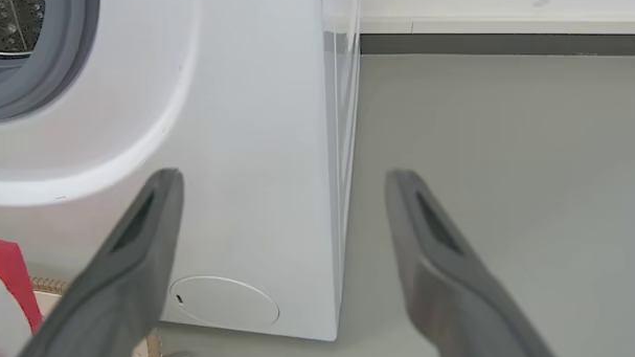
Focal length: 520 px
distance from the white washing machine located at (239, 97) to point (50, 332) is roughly 0.260 m
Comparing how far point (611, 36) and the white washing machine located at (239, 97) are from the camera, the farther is point (611, 36).
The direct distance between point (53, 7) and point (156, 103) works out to 0.088 m.
